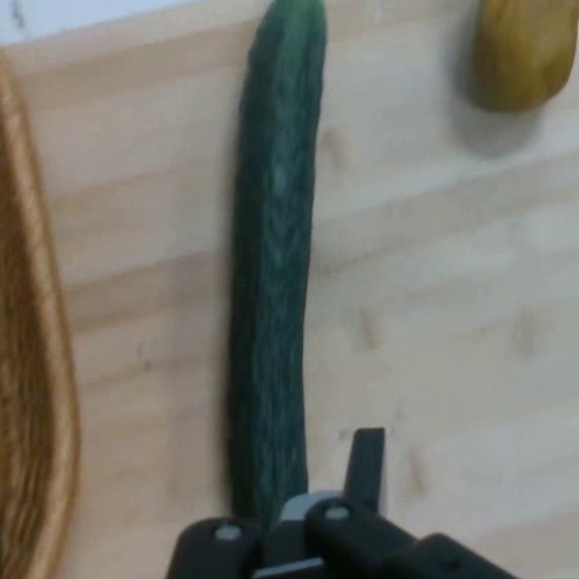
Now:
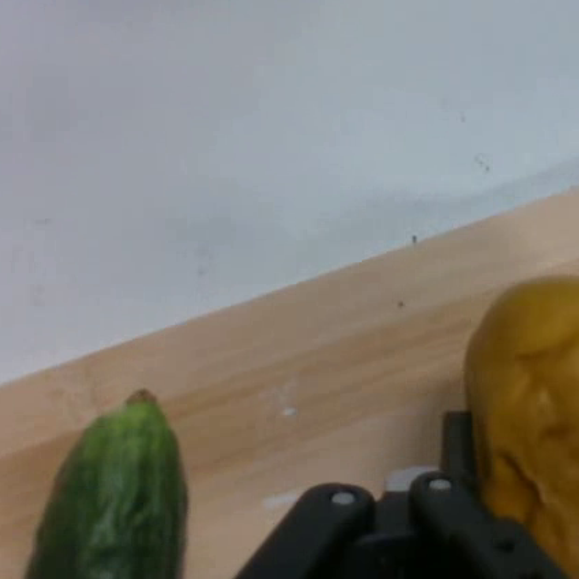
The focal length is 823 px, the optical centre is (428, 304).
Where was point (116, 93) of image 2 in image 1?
out of view
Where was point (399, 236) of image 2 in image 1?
out of view
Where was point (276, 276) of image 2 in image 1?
out of view
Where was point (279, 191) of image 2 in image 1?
out of view
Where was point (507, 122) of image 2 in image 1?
out of view
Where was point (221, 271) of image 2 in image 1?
out of view
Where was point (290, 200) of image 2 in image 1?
out of view
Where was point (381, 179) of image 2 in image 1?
out of view
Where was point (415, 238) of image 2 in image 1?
out of view
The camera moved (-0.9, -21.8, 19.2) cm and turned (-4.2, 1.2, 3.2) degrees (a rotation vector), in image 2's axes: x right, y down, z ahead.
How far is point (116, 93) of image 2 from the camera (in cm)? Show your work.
In image 1: out of view, so can't triangulate
Depth by eye ~ 26.9 cm
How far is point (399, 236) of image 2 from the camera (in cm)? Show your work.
In image 1: out of view, so can't triangulate
Depth by eye ~ 26.4 cm
